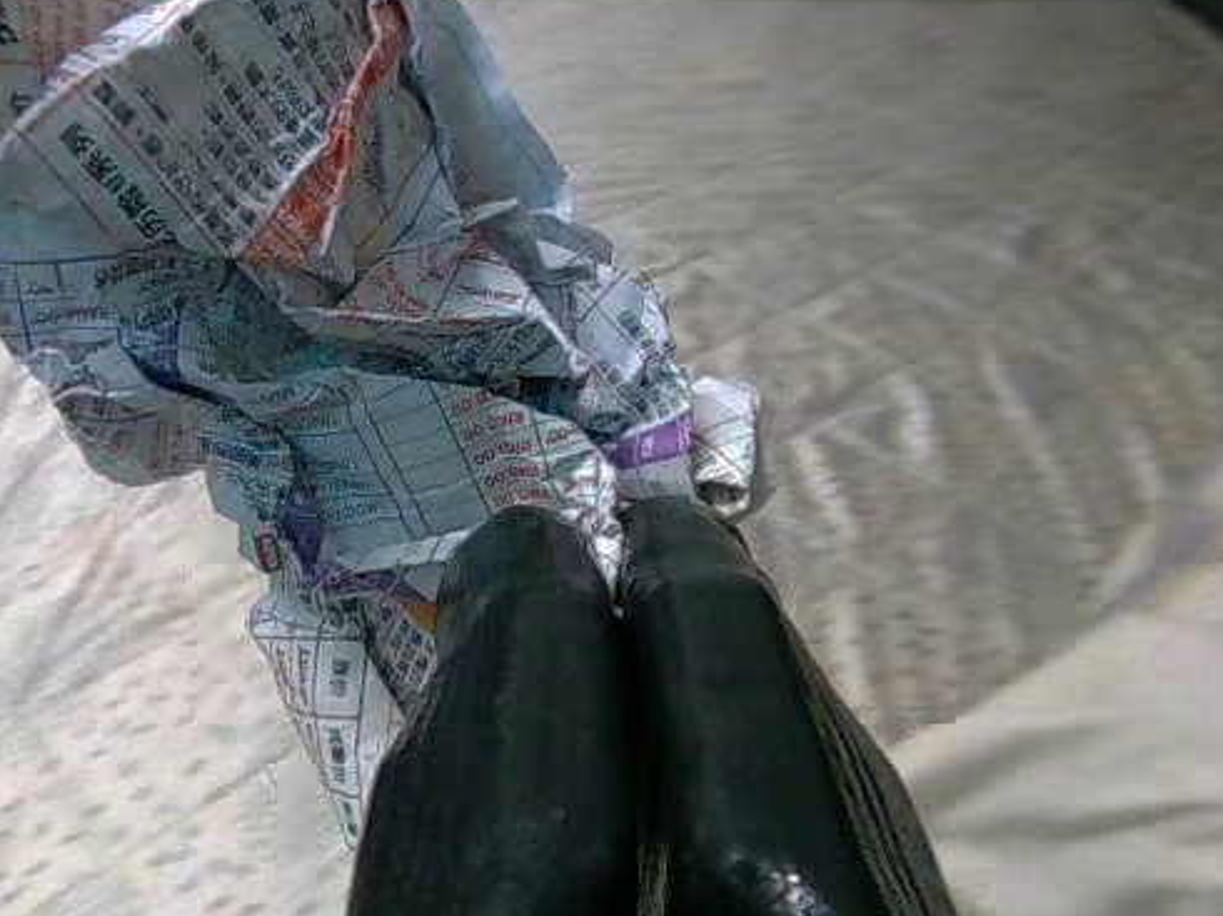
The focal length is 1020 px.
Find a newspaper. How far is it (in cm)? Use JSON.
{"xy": [258, 215], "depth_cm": 10.5}
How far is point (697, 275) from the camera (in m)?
0.794
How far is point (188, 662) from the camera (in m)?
0.522
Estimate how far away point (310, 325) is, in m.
0.110
